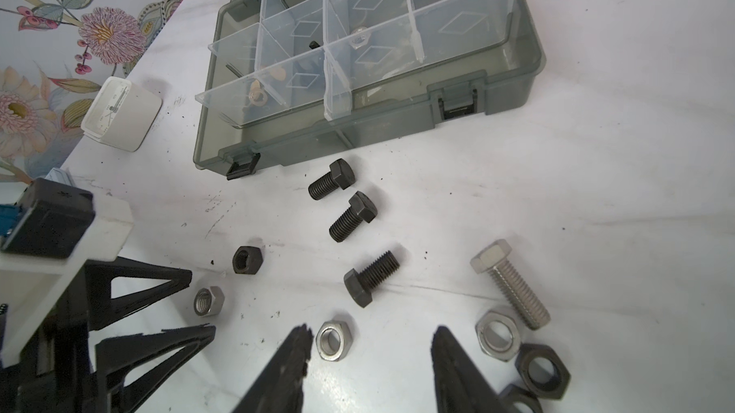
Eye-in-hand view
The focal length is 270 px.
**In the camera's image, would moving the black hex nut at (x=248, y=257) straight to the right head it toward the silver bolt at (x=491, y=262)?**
yes

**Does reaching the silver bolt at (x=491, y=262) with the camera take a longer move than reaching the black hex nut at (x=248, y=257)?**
no

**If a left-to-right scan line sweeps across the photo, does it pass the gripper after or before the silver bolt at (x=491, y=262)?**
before

